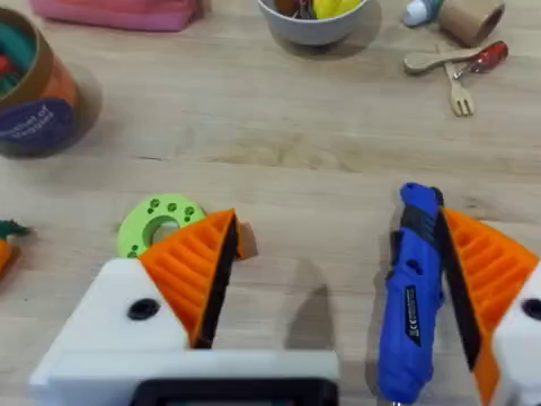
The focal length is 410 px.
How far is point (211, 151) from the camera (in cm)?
46.8
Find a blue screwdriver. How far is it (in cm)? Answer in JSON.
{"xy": [414, 291], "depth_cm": 36.4}
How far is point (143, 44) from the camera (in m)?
0.531
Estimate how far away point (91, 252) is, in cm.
42.3
